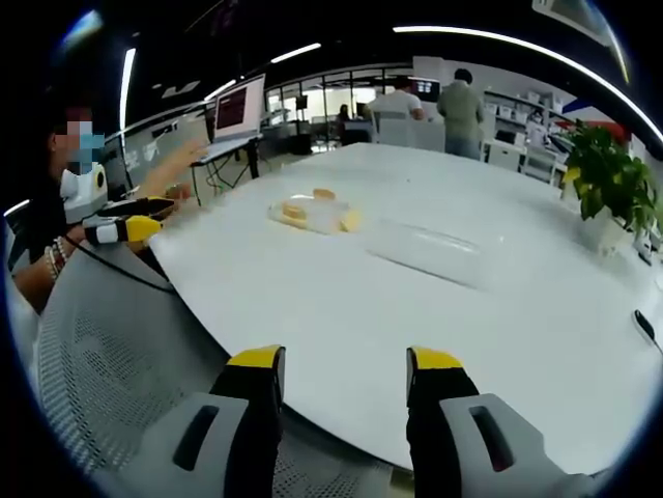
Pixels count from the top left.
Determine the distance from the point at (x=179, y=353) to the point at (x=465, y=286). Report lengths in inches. 14.9
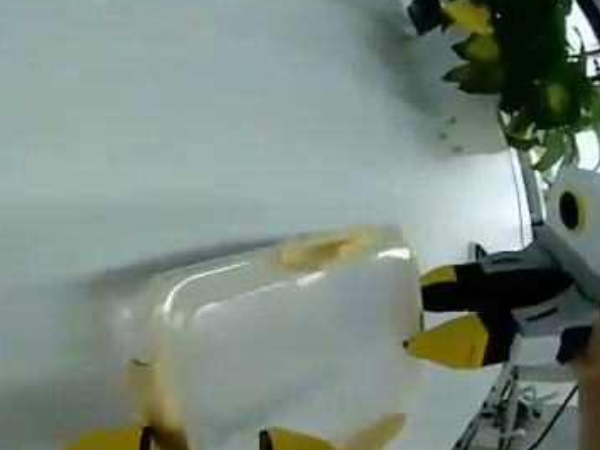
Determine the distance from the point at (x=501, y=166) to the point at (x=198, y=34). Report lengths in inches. 41.2
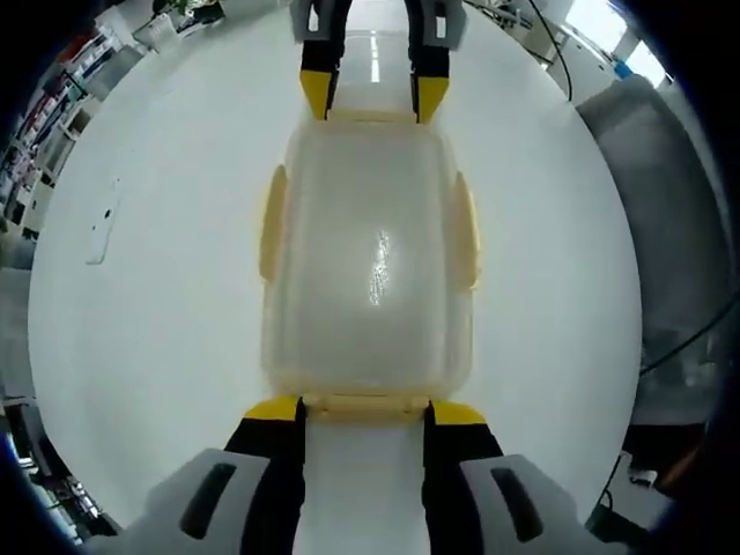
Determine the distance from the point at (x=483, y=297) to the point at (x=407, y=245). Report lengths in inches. 2.2
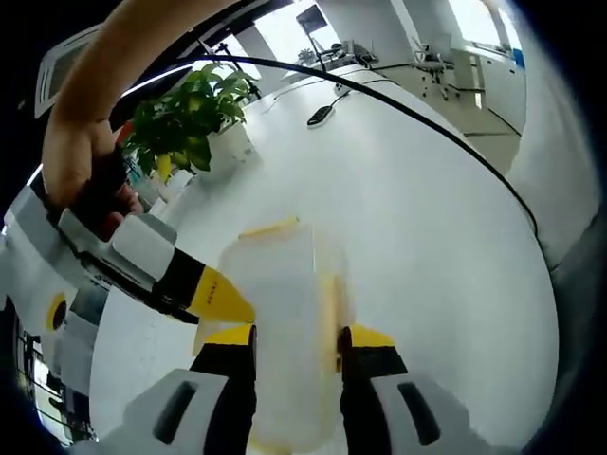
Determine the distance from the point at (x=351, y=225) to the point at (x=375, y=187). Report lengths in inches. 2.7
